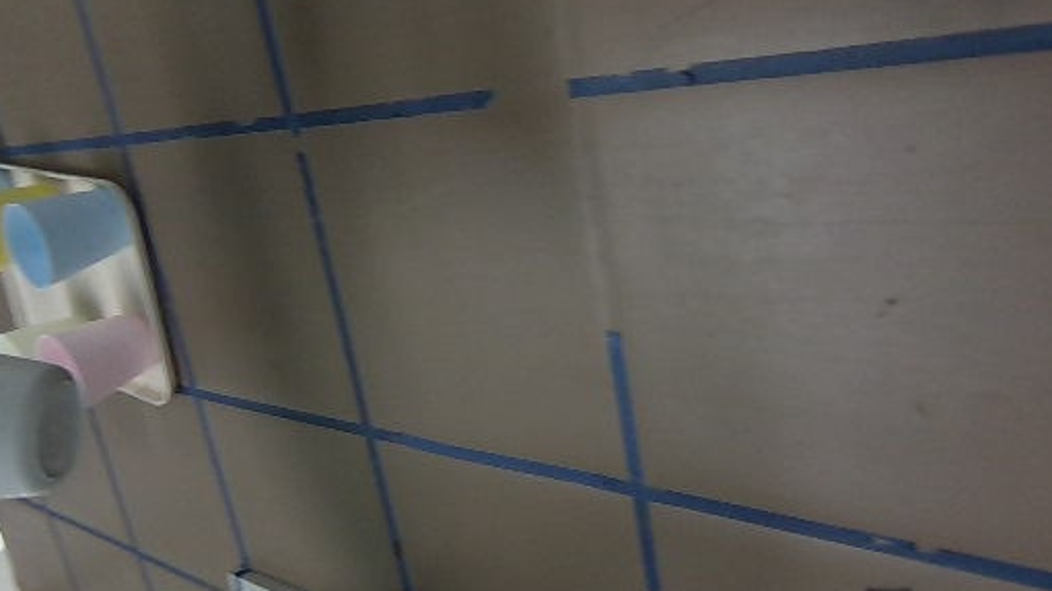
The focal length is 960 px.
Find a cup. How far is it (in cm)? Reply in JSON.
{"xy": [56, 235], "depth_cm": 78.4}
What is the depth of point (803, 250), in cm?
44.4
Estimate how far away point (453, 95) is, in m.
0.550
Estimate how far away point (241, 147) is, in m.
0.702
